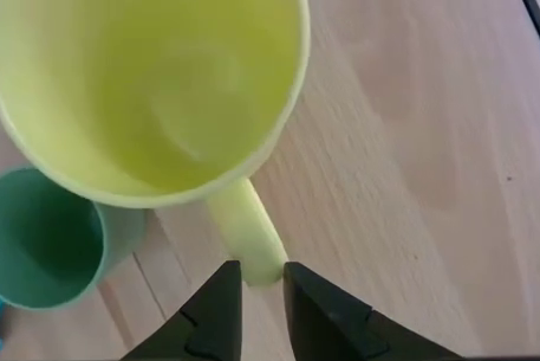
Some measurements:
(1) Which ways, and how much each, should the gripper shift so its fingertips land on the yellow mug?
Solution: Left by 4.5 centimetres / up by 4.9 centimetres / forward by 5.9 centimetres.
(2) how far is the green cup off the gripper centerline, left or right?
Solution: Left by 15.3 centimetres.
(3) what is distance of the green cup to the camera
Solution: 29.7 centimetres.
